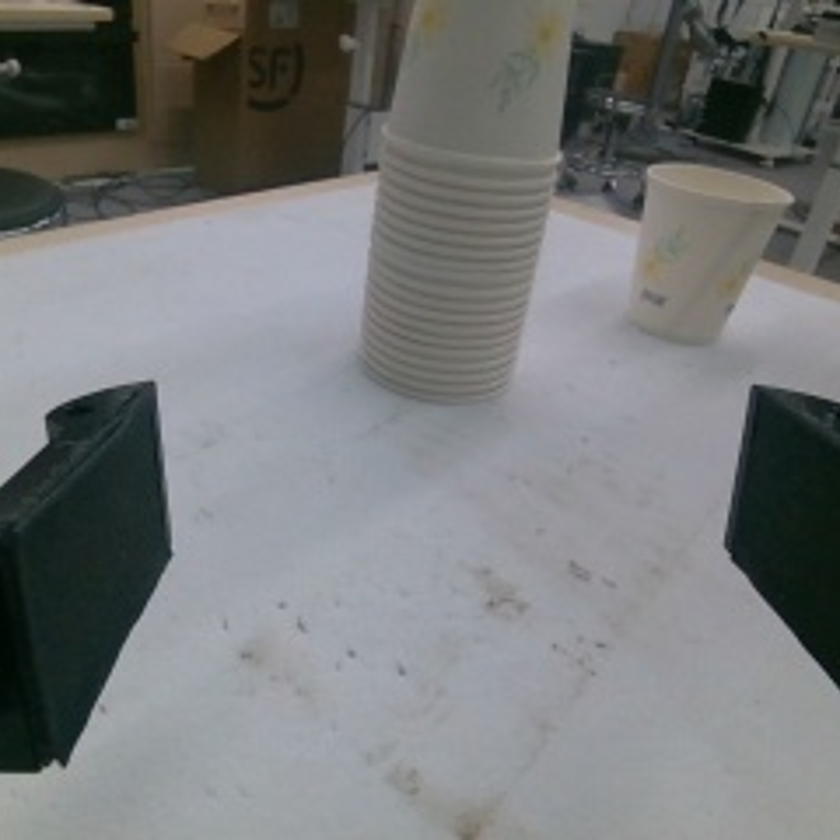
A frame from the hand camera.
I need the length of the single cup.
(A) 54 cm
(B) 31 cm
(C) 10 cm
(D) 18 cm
C
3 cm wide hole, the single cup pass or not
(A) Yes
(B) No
B
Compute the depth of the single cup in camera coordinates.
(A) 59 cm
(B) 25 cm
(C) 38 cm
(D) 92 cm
C
